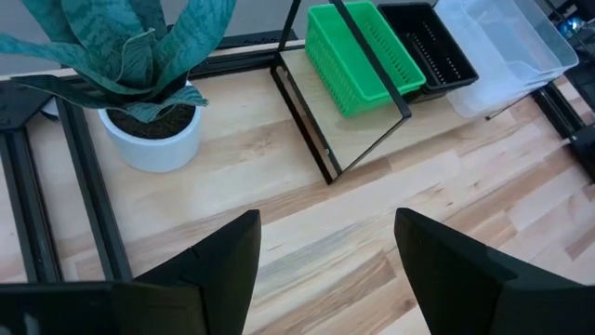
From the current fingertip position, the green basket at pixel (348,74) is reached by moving 47mm to the right, 39mm up and 289mm forward.
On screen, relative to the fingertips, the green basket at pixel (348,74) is higher.
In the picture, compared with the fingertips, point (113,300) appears lower.
